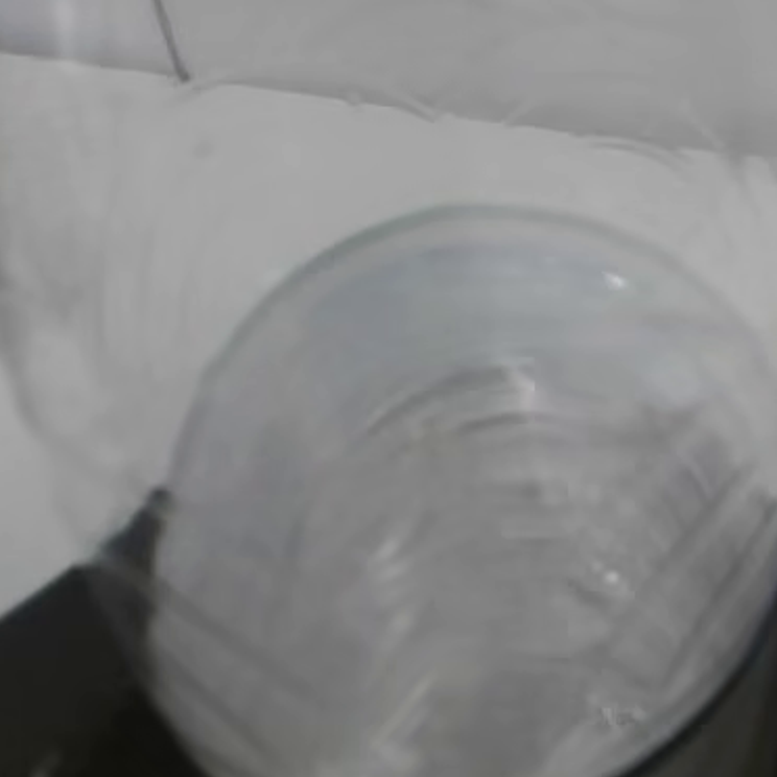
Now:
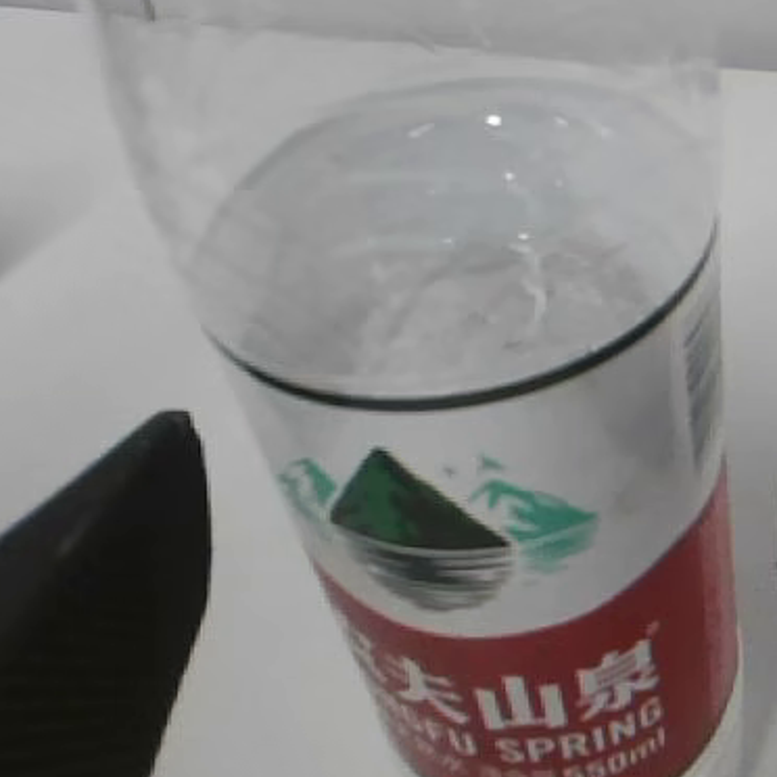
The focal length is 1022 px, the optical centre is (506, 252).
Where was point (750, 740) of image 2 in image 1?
out of view
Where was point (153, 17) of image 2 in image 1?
[188, 77]
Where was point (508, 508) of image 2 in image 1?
out of view
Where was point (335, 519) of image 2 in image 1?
moved
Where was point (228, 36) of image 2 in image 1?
[262, 100]
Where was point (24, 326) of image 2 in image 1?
[0, 423]
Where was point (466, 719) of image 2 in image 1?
out of view
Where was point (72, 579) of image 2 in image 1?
on the gripper
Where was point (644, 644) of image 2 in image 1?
out of view
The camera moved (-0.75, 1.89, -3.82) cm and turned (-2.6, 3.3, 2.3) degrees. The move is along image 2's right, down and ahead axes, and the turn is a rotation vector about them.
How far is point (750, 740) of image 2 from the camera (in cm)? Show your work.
Same point in image 1: out of view, so can't triangulate
Depth by eye: about 19.2 cm
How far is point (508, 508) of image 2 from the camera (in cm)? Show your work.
Same point in image 1: out of view, so can't triangulate
Depth by eye: about 11.2 cm
